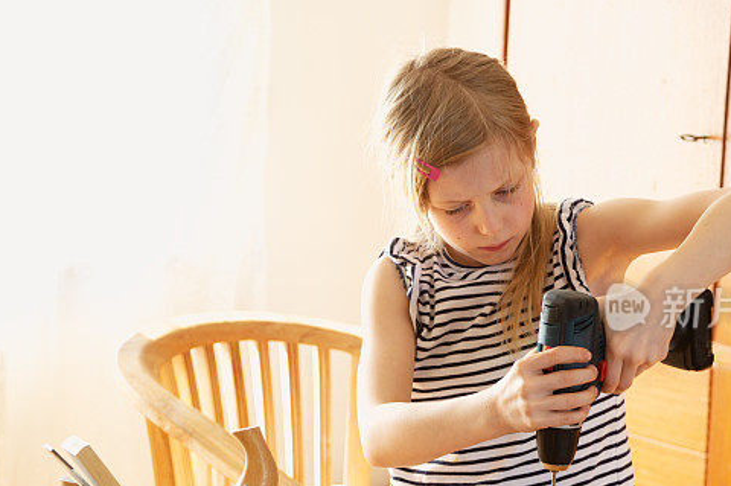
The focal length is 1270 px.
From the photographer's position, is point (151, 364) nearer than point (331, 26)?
Yes

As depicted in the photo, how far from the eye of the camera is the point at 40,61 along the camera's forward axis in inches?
114

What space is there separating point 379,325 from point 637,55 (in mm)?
1292

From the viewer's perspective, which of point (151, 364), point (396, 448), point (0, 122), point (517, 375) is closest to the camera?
point (517, 375)

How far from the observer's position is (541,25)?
3.02 m

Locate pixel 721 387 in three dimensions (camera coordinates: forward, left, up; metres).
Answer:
(2.73, -0.76, -0.31)

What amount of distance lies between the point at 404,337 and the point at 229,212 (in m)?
1.51

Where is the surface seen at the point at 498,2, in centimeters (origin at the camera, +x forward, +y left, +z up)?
(371, -38, 69)

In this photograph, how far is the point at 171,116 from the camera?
10.3ft

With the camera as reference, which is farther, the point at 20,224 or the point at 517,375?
the point at 20,224

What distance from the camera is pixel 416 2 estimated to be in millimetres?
3806

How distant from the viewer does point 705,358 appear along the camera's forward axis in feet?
5.35

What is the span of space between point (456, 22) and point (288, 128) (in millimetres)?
676

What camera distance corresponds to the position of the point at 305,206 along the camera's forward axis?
3.63 metres

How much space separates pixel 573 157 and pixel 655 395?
58 cm

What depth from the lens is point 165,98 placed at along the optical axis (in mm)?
3114

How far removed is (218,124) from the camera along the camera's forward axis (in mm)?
3212

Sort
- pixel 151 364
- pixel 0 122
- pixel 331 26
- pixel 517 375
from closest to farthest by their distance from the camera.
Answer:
1. pixel 517 375
2. pixel 151 364
3. pixel 0 122
4. pixel 331 26

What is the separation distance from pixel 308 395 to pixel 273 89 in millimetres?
874

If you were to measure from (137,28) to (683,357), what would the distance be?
183 cm

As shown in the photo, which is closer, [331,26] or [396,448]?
[396,448]

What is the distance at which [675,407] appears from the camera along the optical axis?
2816mm

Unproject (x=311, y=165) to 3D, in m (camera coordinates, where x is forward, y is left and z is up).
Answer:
(3.62, 0.15, 0.22)
